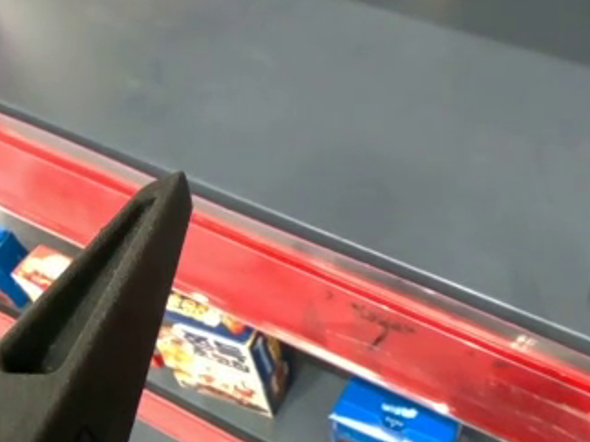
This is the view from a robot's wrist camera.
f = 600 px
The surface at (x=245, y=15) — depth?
Around 0.276 m
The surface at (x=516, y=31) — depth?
Around 0.248 m
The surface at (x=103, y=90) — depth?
Around 0.255 m
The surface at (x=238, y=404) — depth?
Around 0.546 m
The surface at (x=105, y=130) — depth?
Around 0.240 m
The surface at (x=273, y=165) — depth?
Around 0.219 m
